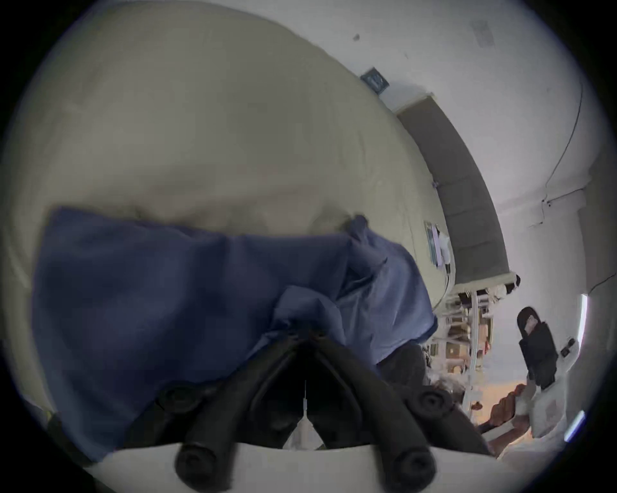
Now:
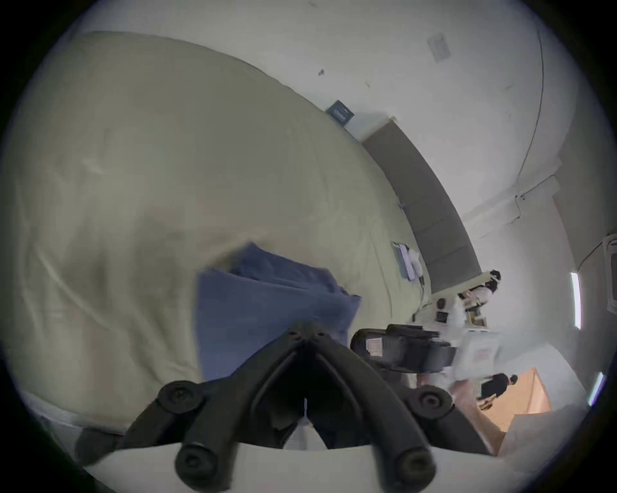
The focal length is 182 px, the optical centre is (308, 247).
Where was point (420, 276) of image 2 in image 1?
[447, 264]
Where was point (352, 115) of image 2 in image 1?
[387, 84]
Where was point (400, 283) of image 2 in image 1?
[429, 269]
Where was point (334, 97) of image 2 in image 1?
[369, 64]
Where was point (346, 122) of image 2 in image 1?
[381, 91]
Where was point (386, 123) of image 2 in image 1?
[424, 99]
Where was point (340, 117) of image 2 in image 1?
[375, 85]
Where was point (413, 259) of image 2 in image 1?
[442, 243]
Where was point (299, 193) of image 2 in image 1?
[331, 142]
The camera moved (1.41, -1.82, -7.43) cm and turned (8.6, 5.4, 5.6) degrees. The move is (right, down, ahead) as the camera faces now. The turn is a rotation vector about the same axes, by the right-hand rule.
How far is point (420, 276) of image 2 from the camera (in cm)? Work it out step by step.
Same point in image 1: (447, 264)
Lens distortion: too large to triangulate
Depth by eye ≈ 72.4 cm
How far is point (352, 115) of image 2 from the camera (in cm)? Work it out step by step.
Same point in image 1: (387, 84)
Lens distortion: too large to triangulate
Depth by eye ≈ 101.2 cm
